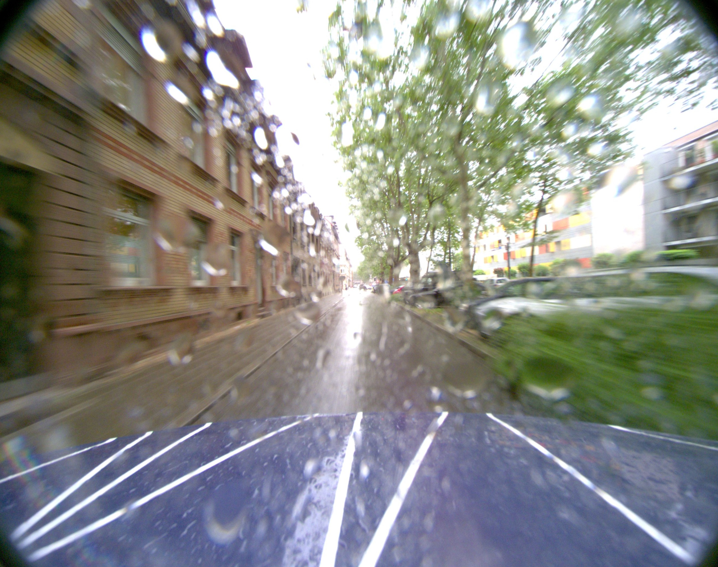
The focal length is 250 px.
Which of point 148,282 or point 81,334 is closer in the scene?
point 81,334

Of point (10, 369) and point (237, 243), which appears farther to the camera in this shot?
point (237, 243)

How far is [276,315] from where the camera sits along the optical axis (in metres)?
13.0

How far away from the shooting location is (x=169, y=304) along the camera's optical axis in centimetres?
592

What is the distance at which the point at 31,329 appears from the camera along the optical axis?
3.66 metres

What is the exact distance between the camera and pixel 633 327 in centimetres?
309

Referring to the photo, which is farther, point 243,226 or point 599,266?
point 599,266

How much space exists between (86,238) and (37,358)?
187cm

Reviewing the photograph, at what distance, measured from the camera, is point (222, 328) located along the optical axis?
8144 mm

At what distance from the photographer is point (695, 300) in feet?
8.79

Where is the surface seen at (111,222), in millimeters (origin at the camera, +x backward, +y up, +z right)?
(-4865, 1239, -4806)

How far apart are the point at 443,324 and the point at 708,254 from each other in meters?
27.0

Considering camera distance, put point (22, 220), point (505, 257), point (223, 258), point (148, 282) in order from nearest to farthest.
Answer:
point (22, 220) → point (148, 282) → point (223, 258) → point (505, 257)

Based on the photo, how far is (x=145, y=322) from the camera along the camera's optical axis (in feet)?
17.2

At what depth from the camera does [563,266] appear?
29.1 meters

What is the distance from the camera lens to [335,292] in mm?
44227

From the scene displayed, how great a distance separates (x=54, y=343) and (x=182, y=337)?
275cm

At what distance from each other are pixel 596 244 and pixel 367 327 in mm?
34083

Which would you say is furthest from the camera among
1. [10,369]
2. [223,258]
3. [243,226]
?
[243,226]

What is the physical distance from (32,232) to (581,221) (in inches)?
1669

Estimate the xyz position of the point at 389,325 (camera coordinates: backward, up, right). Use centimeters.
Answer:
(-967, -150, 110)

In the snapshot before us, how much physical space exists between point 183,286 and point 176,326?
1.01 m

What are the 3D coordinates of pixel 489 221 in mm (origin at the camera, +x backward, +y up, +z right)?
(-32250, 8335, 16518)
